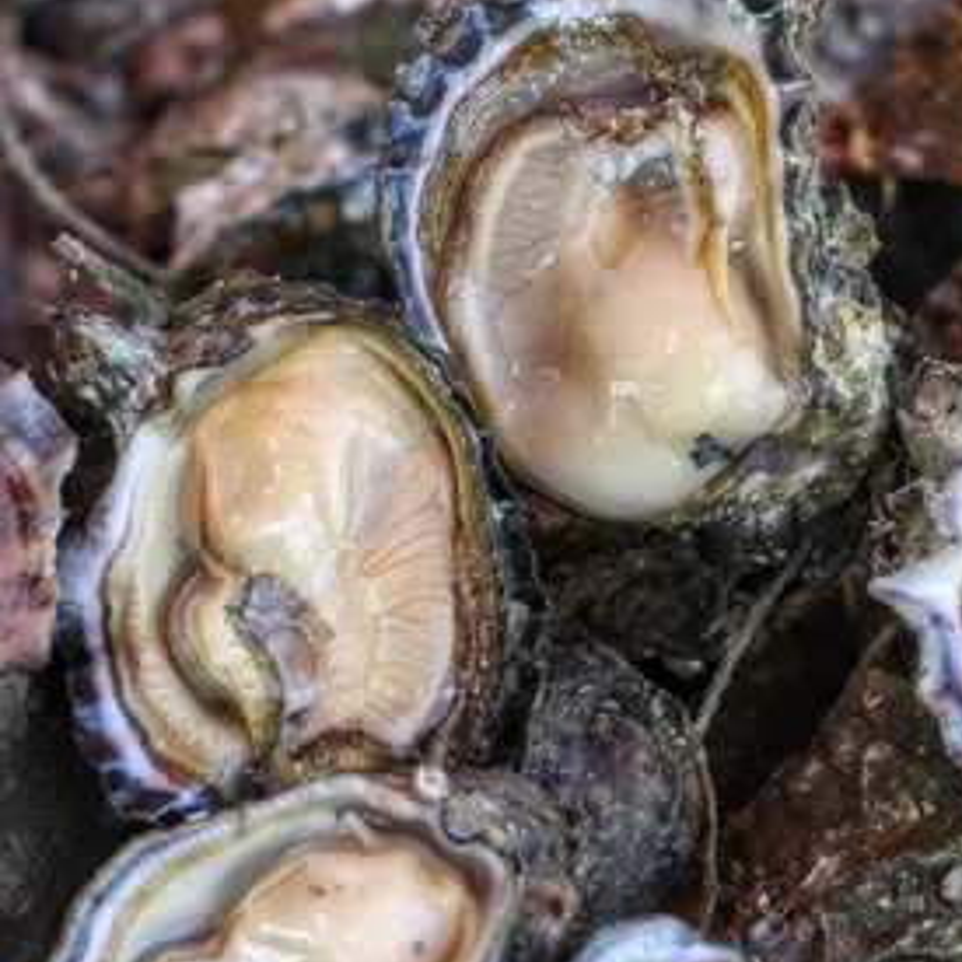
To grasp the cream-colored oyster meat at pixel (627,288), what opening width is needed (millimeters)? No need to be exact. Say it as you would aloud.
thirty-four millimetres
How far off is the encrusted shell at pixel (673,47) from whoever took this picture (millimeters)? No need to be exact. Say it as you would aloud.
three hundred four millimetres
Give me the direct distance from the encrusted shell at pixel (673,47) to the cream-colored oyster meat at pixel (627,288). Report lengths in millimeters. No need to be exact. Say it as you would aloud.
twenty-four millimetres
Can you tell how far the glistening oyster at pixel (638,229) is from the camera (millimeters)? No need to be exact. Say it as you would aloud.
three hundred seven millimetres
